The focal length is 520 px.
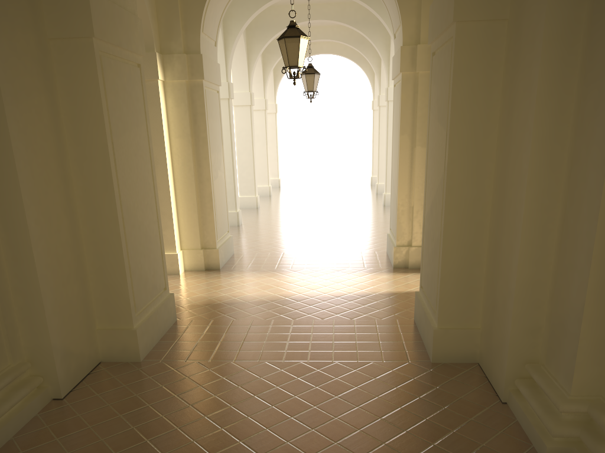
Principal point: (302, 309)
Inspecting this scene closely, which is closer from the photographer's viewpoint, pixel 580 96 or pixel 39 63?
pixel 580 96

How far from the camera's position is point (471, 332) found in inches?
233

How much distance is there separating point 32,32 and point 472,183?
4600 mm

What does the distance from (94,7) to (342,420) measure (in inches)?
188

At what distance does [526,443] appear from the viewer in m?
4.47

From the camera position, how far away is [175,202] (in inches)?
397

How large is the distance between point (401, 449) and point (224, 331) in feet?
11.6

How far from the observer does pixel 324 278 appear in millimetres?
9694

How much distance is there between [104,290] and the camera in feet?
20.0

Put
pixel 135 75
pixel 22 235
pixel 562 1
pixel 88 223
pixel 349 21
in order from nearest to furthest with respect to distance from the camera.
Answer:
pixel 562 1 → pixel 22 235 → pixel 88 223 → pixel 135 75 → pixel 349 21

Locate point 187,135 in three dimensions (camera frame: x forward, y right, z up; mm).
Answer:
(9711, -2157, 3263)

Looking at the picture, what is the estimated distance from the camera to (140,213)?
6475 mm

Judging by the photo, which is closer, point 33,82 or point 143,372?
point 33,82

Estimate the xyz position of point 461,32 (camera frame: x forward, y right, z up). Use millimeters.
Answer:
(4995, 1531, 2670)

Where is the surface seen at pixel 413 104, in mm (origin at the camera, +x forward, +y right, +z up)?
(9375, 2018, 3706)

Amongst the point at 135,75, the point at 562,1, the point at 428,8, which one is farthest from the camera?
the point at 428,8

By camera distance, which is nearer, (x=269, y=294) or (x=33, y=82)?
(x=33, y=82)

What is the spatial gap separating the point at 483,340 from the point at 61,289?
15.2 ft

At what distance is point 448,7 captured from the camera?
5125 millimetres

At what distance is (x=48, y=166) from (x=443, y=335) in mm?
4600

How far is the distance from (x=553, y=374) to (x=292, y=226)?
11403mm

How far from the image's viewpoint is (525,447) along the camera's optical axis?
4424 mm

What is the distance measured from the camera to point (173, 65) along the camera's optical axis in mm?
9297
